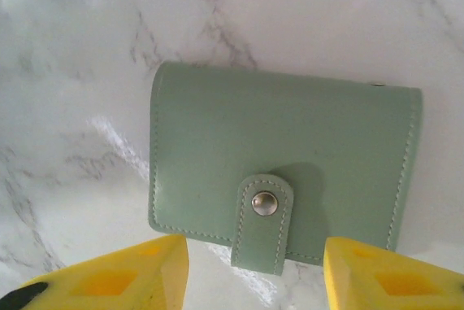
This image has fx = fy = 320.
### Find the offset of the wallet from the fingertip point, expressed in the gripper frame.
Right 0.2 inches, then up 0.3 inches, then forward 1.5 inches

